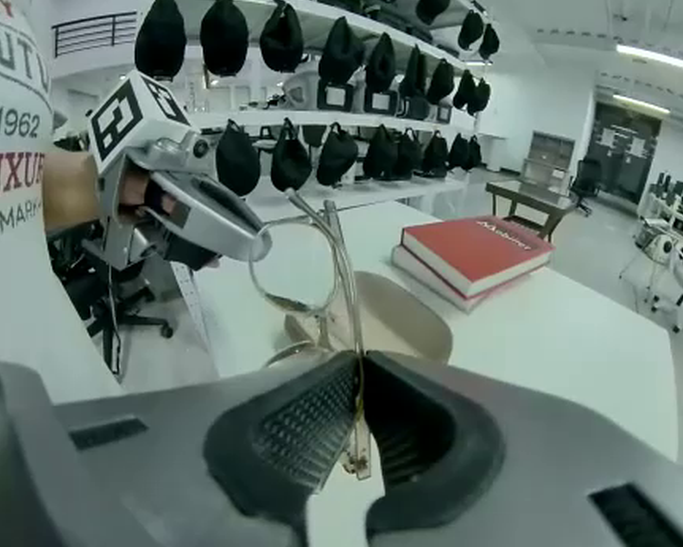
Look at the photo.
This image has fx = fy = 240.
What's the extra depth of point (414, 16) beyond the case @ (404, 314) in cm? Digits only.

58.9

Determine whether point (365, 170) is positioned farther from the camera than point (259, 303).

yep

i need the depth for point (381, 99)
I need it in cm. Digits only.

104.6

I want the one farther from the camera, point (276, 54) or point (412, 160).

point (412, 160)

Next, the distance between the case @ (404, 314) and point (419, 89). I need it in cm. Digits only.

118.9

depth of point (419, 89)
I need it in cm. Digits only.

92.1

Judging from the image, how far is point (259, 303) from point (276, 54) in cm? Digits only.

77.3

